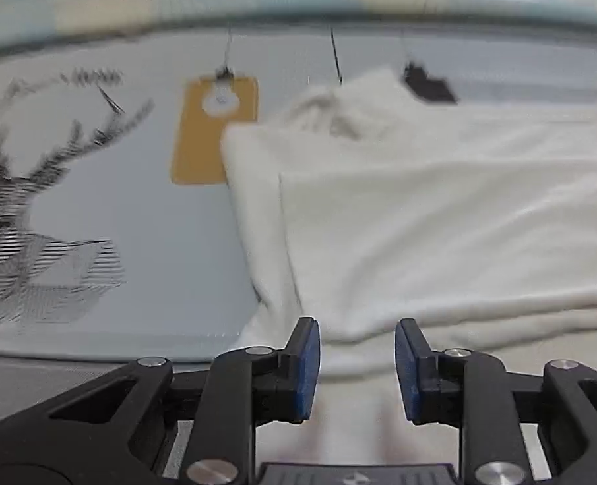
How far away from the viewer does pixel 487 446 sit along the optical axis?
0.07 m

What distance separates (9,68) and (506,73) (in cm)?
49.0

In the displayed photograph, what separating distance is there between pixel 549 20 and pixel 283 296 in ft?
1.49

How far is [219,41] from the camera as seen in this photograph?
425 millimetres

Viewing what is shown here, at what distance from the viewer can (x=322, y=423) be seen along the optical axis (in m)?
0.23

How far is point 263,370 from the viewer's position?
10.5 cm

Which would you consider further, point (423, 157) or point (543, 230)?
point (423, 157)

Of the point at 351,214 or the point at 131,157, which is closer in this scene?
the point at 351,214

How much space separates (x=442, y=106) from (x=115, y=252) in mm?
271

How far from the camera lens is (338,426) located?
0.737 ft

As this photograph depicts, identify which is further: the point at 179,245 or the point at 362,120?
the point at 362,120

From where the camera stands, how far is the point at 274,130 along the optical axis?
321 millimetres

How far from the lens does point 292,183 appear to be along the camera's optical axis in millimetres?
297

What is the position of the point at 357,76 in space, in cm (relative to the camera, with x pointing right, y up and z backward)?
(4.8, 14.0, -39.4)

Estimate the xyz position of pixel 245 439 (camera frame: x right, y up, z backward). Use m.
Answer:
(-0.009, -0.031, -0.073)

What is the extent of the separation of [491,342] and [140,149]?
0.27 meters

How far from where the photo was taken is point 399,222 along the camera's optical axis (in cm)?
28.6
